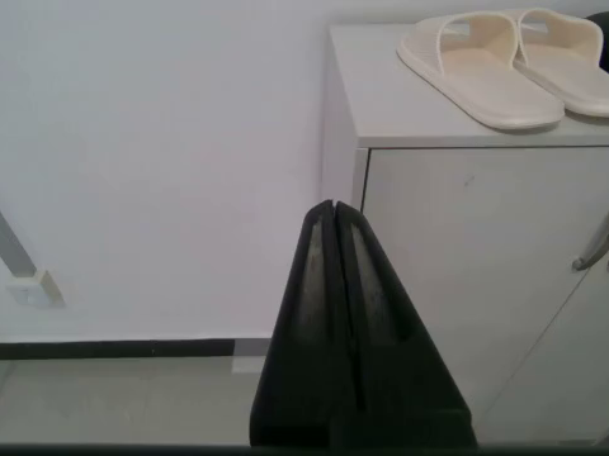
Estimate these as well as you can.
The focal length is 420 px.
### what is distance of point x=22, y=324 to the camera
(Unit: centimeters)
76.3 cm

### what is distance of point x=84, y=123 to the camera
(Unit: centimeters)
52.1 cm

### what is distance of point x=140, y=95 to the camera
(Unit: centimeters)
50.5 cm

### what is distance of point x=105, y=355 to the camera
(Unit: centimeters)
82.5 cm

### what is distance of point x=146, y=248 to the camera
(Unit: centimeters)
65.7 cm

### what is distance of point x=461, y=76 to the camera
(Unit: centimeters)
31.0 cm

